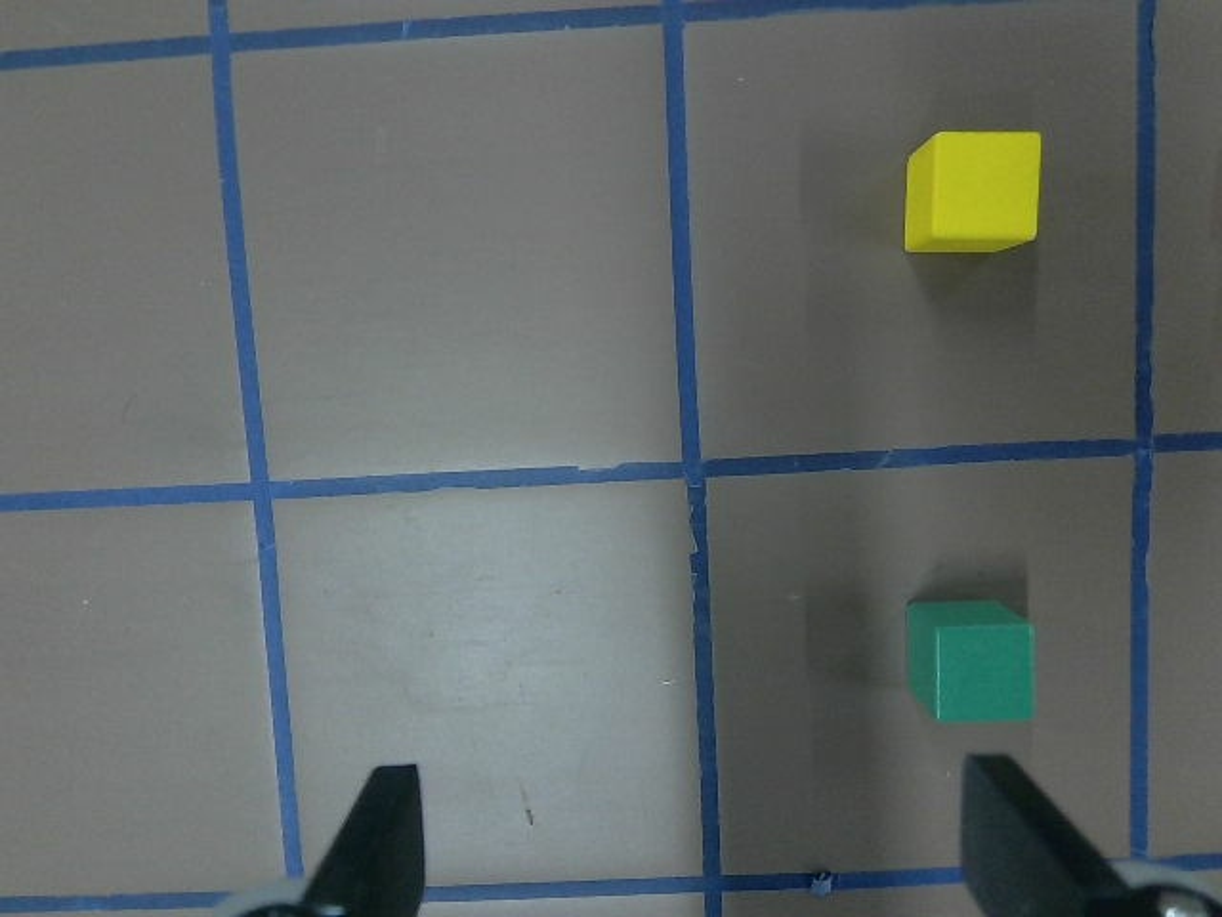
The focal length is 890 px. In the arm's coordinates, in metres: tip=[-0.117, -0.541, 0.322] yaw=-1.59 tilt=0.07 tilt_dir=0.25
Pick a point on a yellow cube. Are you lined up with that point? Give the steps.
Yellow cube: at (974, 180)
Going straight down, the gripper lands at: (654, 536)
Gap right in the image ≈ 0.154 m
Gap up in the image ≈ 0.175 m
Image right, in the arm's axes = (cos(yaw), sin(yaw)) = (cos(-1.59), sin(-1.59)) = (-0.019, -1.000)
Image up, in the arm's axes = (-sin(yaw), cos(yaw)) = (1.000, -0.019)
Move = gap right × image right + gap up × image up = 0.154 × (-0.019, -1.000) + 0.175 × (1.000, -0.019) = (0.172, -0.157) m
Goal = tip + move = (-0.117, -0.541) + (0.172, -0.157) = (0.055, -0.698) m
Distance to move = √(0.172² + (-0.157)²) = 0.233 m
Lined up (within 0.02 m)? 0.233 ≥ 0.02, so no
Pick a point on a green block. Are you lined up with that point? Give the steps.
Green block: at (969, 648)
Going straight down, the gripper lands at: (654, 536)
Gap right in the image ≈ 0.153 m
Gap up in the image ≈ -0.051 m
Image right, in the arm's axes = (cos(yaw), sin(yaw)) = (cos(-1.59), sin(-1.59)) = (-0.019, -1.000)
Image up, in the arm's axes = (-sin(yaw), cos(yaw)) = (1.000, -0.019)
Move = gap right × image right + gap up × image up = 0.153 × (-0.019, -1.000) + (-0.051) × (1.000, -0.019) = (-0.054, -0.152) m
Goal = tip + move = (-0.117, -0.541) + (-0.054, -0.152) = (-0.171, -0.693) m
Distance to move = √((-0.054)² + (-0.152)²) = 0.161 m
Lined up (within 0.02 m)? 0.161 ≥ 0.02, so no
